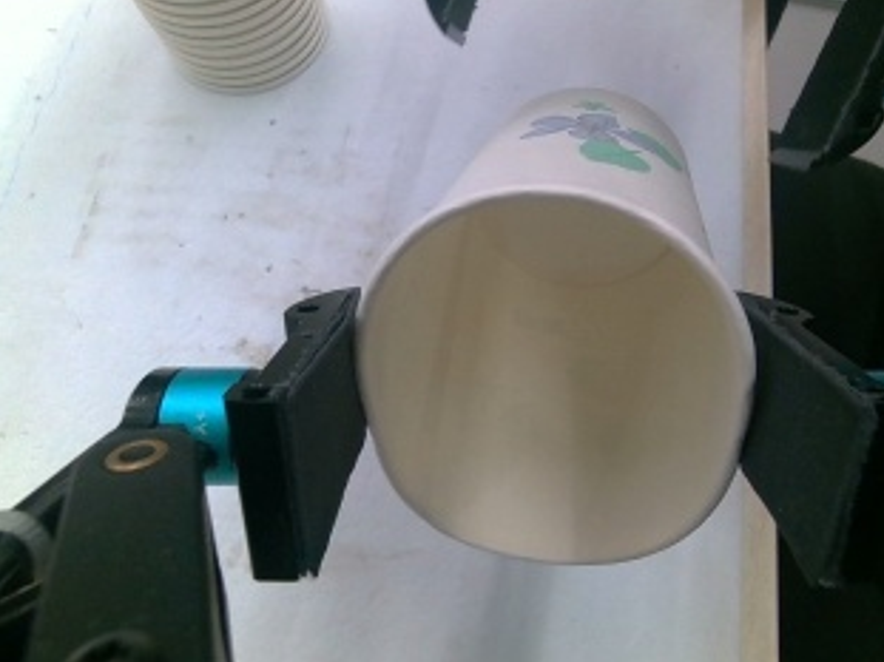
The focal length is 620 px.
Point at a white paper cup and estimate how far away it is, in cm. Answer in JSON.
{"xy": [555, 345], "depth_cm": 14.8}
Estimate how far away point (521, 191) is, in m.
0.08
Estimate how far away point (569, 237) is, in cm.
15.2
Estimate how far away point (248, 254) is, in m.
0.24
